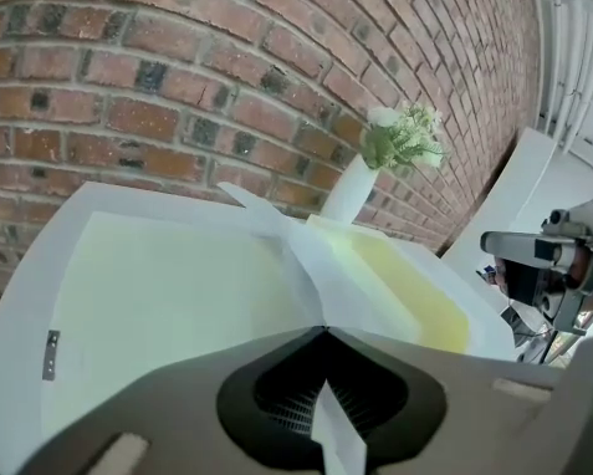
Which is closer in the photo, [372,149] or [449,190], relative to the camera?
[372,149]

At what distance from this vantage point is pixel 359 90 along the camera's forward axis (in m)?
0.30

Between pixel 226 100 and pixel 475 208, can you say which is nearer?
pixel 226 100

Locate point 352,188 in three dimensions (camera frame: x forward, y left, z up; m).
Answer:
(0.351, -0.108, 0.098)

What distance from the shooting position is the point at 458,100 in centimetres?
38.9

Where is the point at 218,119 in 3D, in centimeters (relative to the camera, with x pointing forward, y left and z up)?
(26.2, 12.7, 18.1)

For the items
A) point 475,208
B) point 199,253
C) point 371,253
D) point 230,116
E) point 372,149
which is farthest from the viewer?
point 475,208

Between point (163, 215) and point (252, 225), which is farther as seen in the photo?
point (252, 225)

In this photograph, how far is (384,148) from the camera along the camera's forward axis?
0.28 metres

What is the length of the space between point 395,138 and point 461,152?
661 millimetres

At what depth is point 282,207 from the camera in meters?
0.41

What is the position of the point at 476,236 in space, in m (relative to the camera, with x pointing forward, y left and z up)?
(0.988, -1.299, 0.007)

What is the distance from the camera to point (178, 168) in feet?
0.92

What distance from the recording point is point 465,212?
3.435 feet

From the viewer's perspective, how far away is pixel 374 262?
1.241 ft

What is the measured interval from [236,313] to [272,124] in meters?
0.29

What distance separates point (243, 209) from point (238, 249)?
0.398ft

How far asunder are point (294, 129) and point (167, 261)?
0.29 meters

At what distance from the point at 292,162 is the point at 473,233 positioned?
4.774ft

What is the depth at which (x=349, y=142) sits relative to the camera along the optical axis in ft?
1.23

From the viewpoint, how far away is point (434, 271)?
0.60 meters

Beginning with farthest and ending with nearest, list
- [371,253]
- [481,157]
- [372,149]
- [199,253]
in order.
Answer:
1. [481,157]
2. [371,253]
3. [372,149]
4. [199,253]

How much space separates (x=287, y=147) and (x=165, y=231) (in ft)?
0.81
